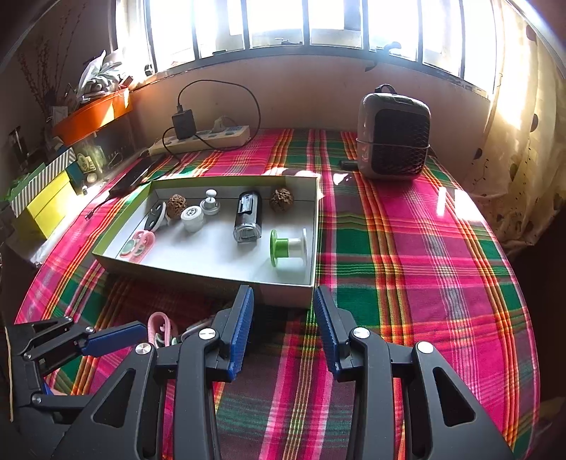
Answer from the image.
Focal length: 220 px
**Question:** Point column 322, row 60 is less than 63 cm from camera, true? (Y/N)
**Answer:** Y

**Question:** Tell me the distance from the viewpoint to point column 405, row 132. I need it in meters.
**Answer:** It's roughly 0.238 m from the lens.

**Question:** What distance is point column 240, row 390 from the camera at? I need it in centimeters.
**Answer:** Close to 12.4 cm.

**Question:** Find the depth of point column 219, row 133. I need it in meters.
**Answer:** That's 0.431 m.

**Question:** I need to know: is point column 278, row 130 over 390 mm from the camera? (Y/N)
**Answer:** Y

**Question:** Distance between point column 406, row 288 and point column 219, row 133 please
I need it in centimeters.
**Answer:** They're about 45.5 cm apart.

